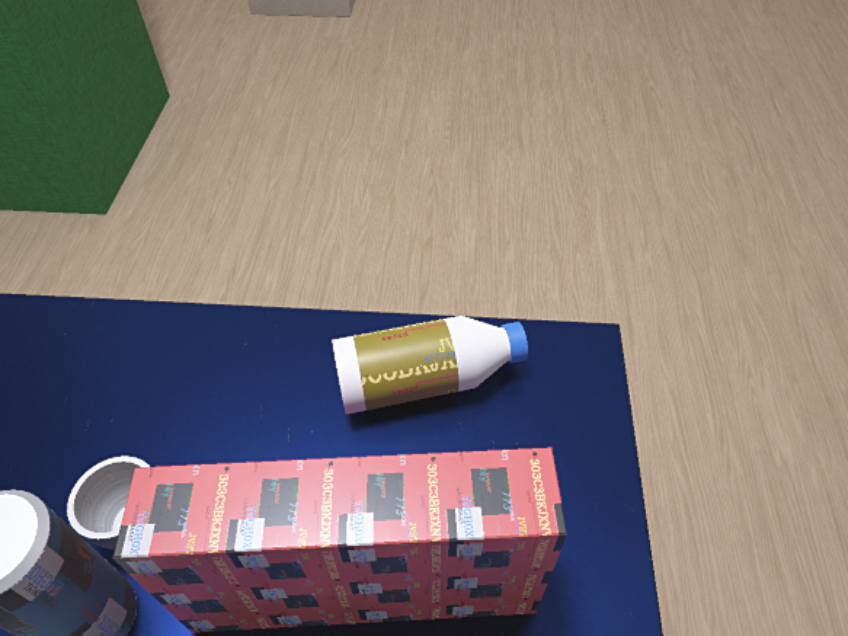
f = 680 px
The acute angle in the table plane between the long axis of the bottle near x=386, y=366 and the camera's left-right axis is 13 degrees.
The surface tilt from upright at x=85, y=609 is 0 degrees.
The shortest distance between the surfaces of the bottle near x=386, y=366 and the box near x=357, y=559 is 9.0 cm.
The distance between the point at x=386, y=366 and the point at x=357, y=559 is 16.7 cm.
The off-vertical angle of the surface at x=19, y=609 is 0 degrees.
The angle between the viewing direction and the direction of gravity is 38 degrees.
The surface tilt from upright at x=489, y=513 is 90 degrees.
